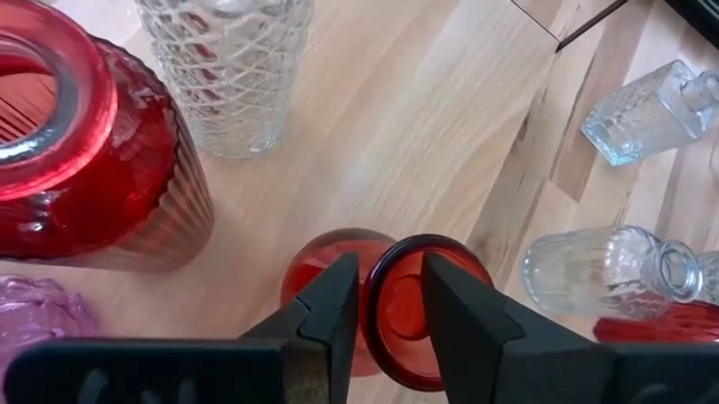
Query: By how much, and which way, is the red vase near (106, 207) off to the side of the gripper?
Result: Left by 2.3 inches
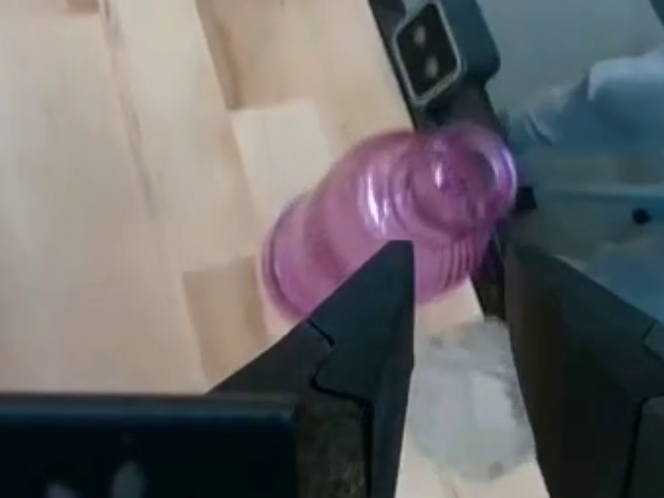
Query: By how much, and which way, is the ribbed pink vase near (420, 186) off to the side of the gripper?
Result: Left by 0.3 inches
